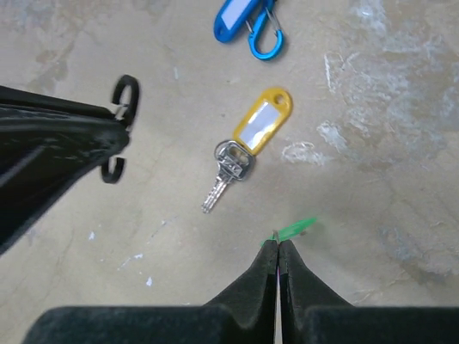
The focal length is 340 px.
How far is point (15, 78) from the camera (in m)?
0.321
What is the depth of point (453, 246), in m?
0.175
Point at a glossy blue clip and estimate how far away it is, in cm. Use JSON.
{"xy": [266, 15], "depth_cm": 21.1}
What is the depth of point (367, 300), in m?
0.193
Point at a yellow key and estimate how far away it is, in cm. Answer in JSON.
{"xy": [268, 113], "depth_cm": 21.2}
